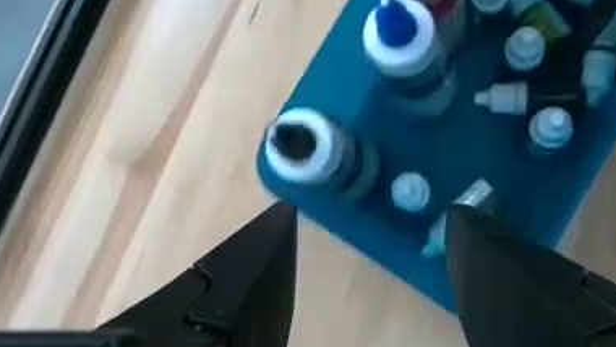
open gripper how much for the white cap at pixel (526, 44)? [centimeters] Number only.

1.8

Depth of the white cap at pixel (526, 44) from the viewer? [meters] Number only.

0.237

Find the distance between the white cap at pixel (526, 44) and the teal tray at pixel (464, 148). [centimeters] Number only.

6.3

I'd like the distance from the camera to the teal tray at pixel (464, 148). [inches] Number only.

10.8

